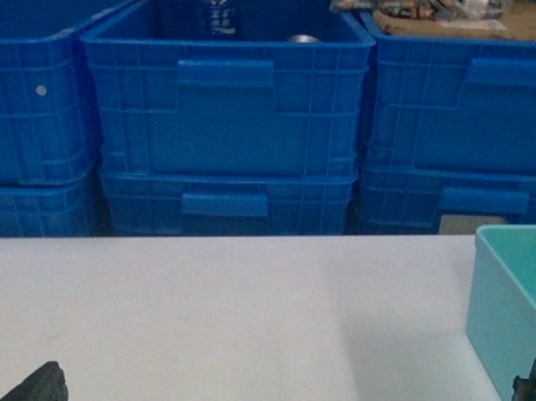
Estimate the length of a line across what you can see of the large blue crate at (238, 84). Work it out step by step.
Physical size ~ 28.5 cm
Edges: (97, 84), (361, 84)
Size in pixels = 361 - 97 = 264 px
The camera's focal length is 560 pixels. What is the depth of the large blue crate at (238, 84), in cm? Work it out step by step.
Depth = focal length * physical size / size in pixels = 560 * 28.5 / 264 = 60.5 cm
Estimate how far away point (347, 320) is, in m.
0.507
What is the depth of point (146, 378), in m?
0.442
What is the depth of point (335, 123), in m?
0.621
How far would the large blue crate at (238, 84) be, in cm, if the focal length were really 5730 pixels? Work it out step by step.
Depth = focal length * physical size / size in pixels = 5730 * 28.5 / 264 = 618.6 cm
